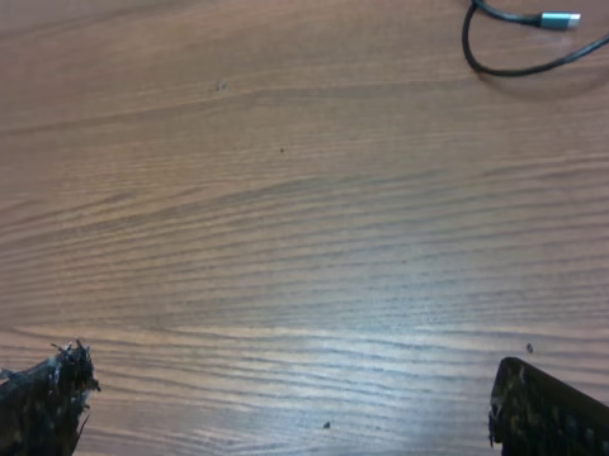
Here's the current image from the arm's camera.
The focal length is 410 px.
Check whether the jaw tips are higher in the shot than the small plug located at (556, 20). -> No.
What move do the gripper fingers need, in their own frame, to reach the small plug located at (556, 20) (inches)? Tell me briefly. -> You'd move 8.7 in right, 3.4 in up and 12.5 in forward.
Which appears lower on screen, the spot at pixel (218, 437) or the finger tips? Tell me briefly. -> The spot at pixel (218, 437) is lower in the image.
